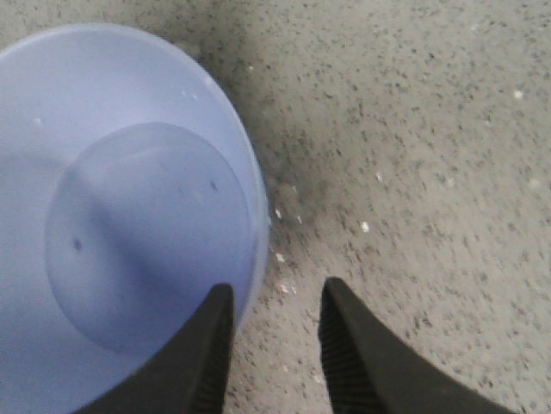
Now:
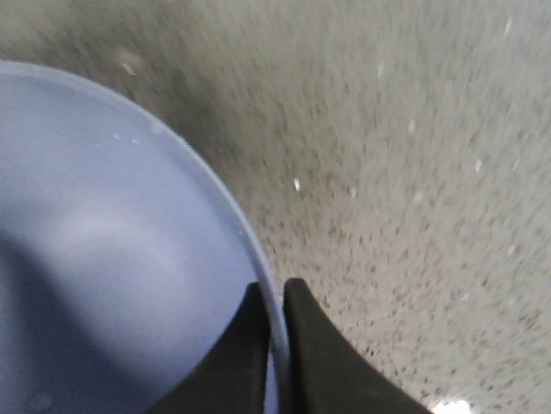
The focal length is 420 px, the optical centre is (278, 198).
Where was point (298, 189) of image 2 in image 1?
[381, 183]
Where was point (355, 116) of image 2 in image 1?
[446, 92]
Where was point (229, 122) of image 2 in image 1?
[297, 113]
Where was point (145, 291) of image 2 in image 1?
hidden
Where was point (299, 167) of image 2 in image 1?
[380, 157]
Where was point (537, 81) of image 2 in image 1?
out of view
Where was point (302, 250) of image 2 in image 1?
[391, 255]
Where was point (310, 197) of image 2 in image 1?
[396, 192]
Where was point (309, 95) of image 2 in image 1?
[388, 74]
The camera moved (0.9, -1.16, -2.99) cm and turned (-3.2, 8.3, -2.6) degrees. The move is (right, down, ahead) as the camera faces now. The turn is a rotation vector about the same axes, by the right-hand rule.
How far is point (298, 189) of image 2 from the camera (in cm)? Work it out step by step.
Same point in image 1: (381, 183)
Lens distortion: small
Corrected for the turn = (381, 183) rotated by (3.2, -8.3, 2.6) degrees = (320, 163)
Disparity in y = 163 − 189 = -26 px
Pixels from centre = 163 − 198 = -35 px
Depth = (focal length × move down − pixels from centre × move ahead) / disparity = (420 × (-1.16) − (-35) × (-2.99)) / (-26) = (-487.2 − 104.65) / (-26) = -591.85 / (-26) = 22.8 cm
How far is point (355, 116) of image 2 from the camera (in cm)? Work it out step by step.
Same point in image 1: (446, 92)
Lens distortion: small
Corrected for the turn = (446, 92) rotated by (3.2, -8.3, 2.6) degrees = (386, 78)
Disparity in y = 78 − 116 = -38 px
Pixels from centre = 78 − 198 = -120 px
Depth = (focal length × move down − pixels from centre × move ahead) / disparity = (420 × (-1.16) − (-120) × (-2.99)) / (-38) = (-487.2 − 358.8) / (-38) = -846 / (-38) = 22.3 cm
